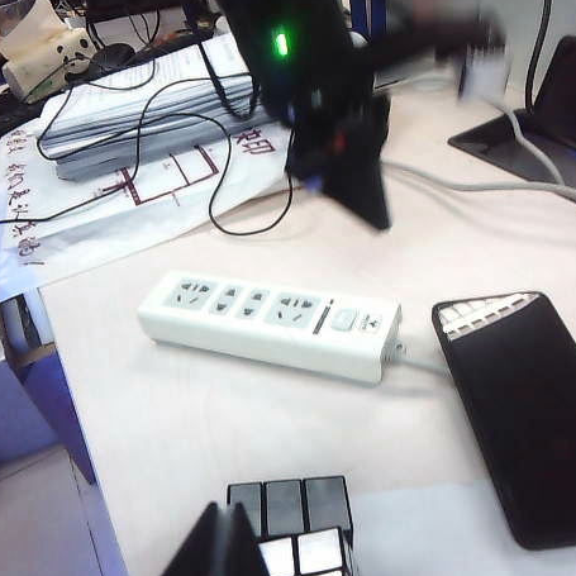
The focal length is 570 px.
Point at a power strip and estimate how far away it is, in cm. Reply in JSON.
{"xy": [337, 334], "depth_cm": 39.0}
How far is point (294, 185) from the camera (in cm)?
61.3
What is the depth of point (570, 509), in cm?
29.4
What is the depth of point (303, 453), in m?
0.363
